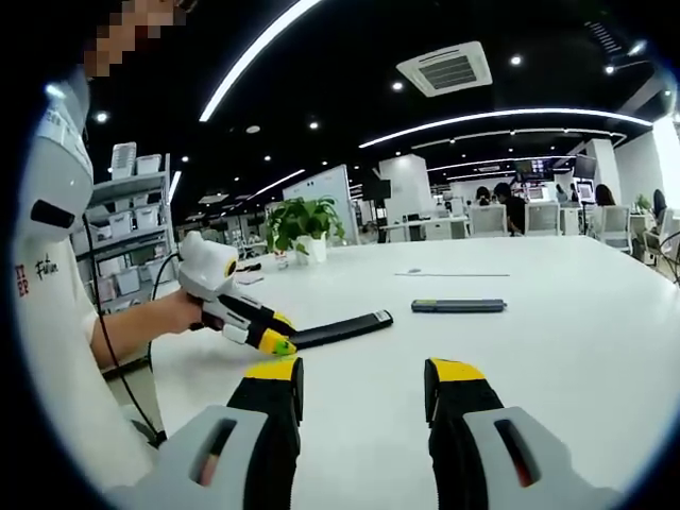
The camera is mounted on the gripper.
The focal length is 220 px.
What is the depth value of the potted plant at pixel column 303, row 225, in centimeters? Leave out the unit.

82.7

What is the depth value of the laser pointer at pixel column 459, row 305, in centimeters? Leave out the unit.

30.4

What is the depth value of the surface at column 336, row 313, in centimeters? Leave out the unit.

38.0

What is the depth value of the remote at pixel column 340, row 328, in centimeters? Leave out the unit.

29.5

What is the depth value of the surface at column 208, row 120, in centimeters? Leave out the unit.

193.3

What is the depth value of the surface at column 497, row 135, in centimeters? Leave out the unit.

397.4

